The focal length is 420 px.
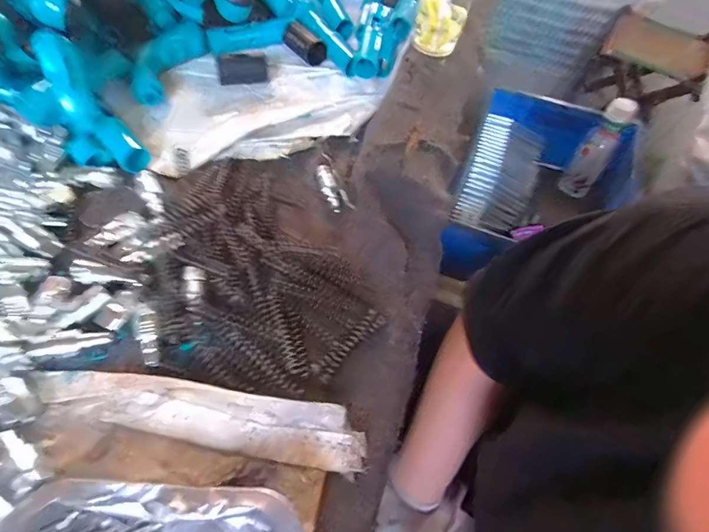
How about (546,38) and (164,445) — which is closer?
(164,445)

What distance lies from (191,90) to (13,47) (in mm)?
168

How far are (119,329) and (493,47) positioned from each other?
2048 mm

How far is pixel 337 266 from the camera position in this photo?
1.264 feet

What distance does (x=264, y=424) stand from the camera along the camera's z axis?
0.310 m

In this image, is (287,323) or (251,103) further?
(251,103)

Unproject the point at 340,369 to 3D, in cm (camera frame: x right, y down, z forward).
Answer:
(-1.2, 8.4, 33.9)

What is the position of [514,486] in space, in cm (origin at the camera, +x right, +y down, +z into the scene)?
(12.5, 17.2, 32.4)

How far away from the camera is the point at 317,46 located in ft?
1.823

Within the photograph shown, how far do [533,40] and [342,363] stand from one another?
2.003m

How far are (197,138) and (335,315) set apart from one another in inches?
10.01

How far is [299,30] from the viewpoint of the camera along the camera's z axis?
551 millimetres

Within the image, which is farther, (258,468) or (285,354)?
(285,354)

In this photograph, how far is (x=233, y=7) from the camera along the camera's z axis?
1.605 feet

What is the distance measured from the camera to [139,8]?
513mm

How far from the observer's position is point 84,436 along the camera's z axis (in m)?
0.309

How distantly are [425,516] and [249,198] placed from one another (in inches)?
14.46

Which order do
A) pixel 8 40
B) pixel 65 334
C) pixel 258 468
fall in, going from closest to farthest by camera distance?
1. pixel 258 468
2. pixel 65 334
3. pixel 8 40

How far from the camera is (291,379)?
329 mm

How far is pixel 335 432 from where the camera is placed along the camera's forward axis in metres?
0.312

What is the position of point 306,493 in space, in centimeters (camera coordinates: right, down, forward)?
(-3.4, 16.1, 29.7)

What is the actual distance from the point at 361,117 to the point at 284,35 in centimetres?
18.0

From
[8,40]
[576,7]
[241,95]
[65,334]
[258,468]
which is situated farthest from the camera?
[576,7]
